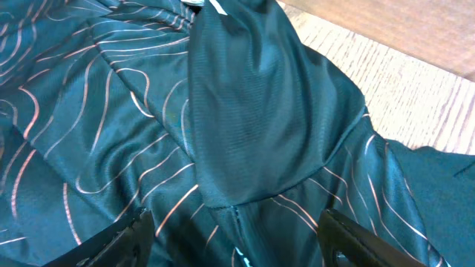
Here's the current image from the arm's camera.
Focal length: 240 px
hand lateral shift for the fabric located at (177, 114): Left 3.5 cm
wrist frame vert delta from the gripper's centerline to the fabric: Up 2.1 cm
axial distance tip to the fabric: 6.3 cm
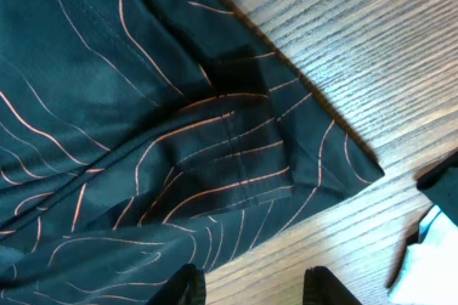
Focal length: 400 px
hand lateral shift for the cloth located at (446, 260): Right 11.8 cm
axial distance tip to the cloth located at (446, 260): 11.7 cm
